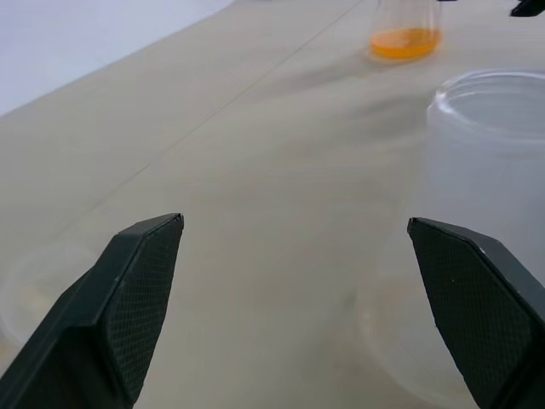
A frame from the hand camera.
How much is the width of the orange liquid? [cm] Just the number.

3.8

How long does the orange liquid measure from end to end? [cm] Just the number.

8.3

